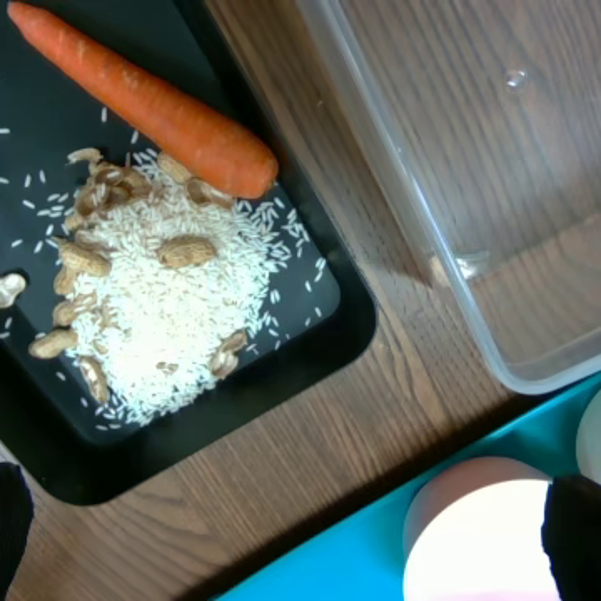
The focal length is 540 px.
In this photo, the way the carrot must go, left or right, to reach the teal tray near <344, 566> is right.
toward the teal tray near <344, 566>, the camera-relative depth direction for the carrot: farther
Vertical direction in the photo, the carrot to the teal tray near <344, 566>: down.
